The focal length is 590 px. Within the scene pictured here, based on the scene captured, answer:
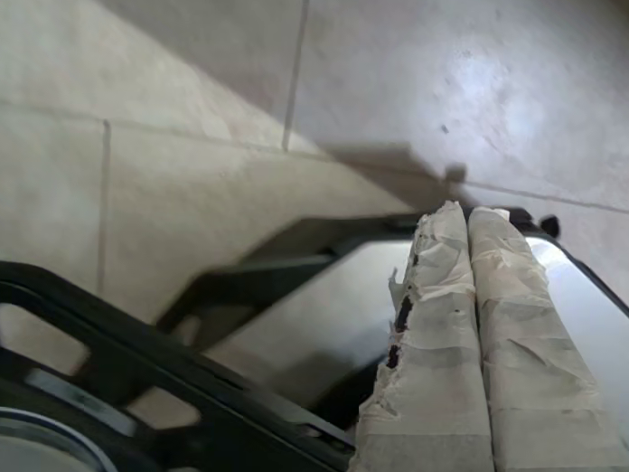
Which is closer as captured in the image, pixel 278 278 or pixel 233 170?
pixel 278 278

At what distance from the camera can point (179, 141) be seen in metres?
0.666

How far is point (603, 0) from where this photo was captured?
61.6 cm

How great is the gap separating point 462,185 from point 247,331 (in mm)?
339

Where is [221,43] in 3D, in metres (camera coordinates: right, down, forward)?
(-0.091, -0.196, 0.636)

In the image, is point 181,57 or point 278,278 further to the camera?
point 181,57

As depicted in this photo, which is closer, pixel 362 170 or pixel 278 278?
pixel 278 278

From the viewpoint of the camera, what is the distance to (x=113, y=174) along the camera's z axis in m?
0.675

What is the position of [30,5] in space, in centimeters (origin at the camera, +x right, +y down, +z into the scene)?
(-26.6, -21.9, 62.3)

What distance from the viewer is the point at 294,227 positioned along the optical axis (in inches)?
26.62

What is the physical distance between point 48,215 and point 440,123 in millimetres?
438

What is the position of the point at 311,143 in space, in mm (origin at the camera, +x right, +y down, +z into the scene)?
(-1, -102, 669)

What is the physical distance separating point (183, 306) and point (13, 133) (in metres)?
0.298

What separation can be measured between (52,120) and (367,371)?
1.378 ft

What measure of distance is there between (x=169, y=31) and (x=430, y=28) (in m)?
0.268

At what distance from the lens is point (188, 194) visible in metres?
0.683

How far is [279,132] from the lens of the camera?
26.19 inches

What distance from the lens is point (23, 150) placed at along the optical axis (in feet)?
2.182

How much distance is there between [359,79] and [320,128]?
0.069 metres

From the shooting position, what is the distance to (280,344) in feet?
1.552

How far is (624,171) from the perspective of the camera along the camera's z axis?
683 mm
